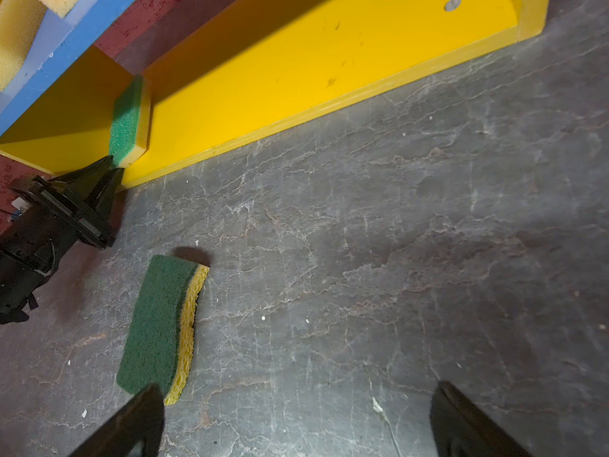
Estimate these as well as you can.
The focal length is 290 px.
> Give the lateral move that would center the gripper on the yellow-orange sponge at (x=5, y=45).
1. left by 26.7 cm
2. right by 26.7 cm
1. left by 26.7 cm
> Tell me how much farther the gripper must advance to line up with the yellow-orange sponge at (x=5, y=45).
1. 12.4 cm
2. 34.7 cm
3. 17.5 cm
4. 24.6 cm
4. 24.6 cm
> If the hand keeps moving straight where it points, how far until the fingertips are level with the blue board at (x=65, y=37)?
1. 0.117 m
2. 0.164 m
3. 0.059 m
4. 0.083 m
2. 0.164 m
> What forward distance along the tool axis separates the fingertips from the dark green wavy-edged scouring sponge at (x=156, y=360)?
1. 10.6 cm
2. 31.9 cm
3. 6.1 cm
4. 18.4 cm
1. 10.6 cm
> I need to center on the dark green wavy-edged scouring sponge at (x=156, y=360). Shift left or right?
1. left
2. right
1. left
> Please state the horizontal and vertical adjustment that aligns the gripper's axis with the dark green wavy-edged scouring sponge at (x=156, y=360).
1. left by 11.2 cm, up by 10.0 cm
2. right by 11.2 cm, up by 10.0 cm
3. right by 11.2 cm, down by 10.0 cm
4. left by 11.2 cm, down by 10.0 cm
4. left by 11.2 cm, down by 10.0 cm
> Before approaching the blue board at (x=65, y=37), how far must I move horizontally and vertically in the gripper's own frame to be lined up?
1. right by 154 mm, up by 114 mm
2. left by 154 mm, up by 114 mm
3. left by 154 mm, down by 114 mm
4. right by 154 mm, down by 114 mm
2. left by 154 mm, up by 114 mm
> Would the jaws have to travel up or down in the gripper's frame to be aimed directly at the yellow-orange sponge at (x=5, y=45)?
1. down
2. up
2. up
